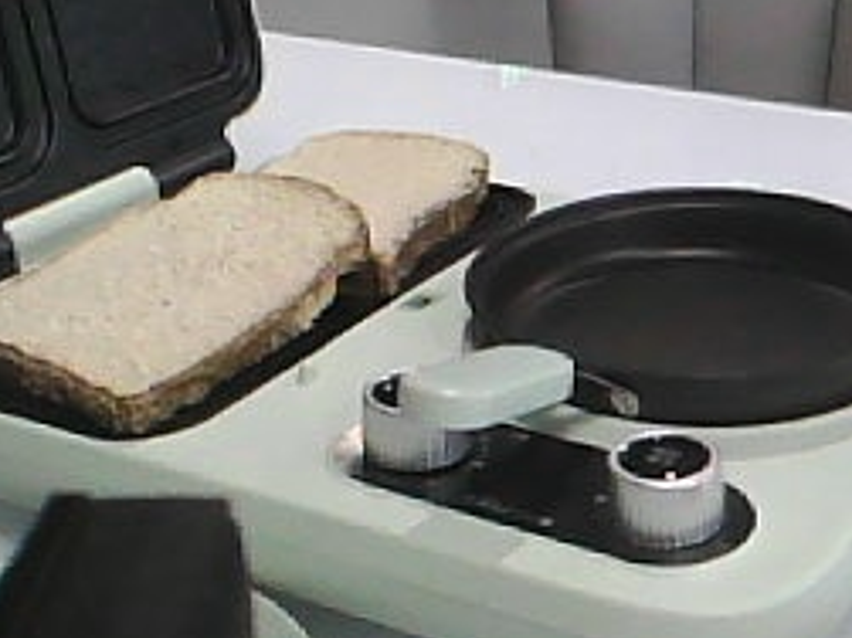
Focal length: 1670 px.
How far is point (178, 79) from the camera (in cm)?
73.8
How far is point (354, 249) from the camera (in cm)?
60.7
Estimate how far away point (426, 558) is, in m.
0.46
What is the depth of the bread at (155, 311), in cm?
59.7
